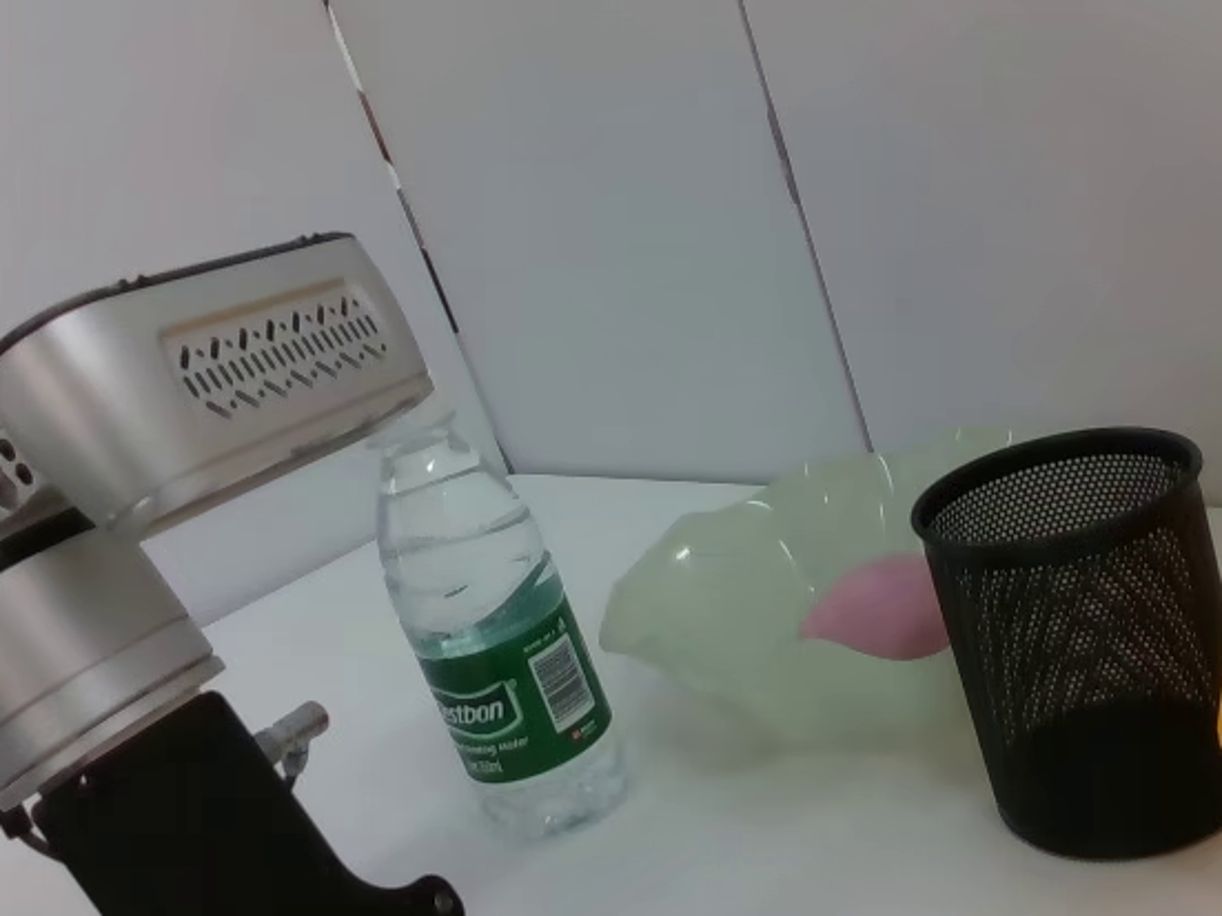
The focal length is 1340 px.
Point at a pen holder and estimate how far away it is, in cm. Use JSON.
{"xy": [1087, 635], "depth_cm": 36.5}
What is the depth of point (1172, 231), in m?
0.55
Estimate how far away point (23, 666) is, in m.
0.28
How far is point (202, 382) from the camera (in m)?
0.26
